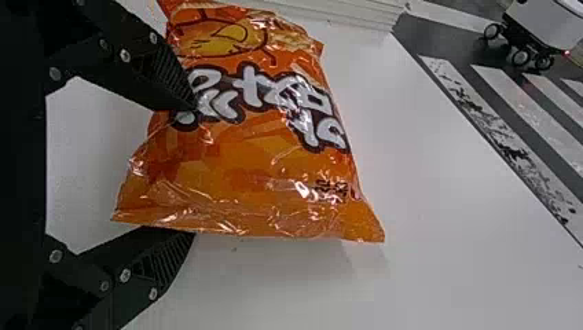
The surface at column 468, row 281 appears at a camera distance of 255 mm.
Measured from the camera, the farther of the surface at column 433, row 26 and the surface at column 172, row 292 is the surface at column 433, row 26.
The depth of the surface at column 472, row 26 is 3924 mm.
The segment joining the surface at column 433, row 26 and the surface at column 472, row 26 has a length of 1035 mm.
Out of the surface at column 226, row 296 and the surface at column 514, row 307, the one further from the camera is the surface at column 514, row 307.
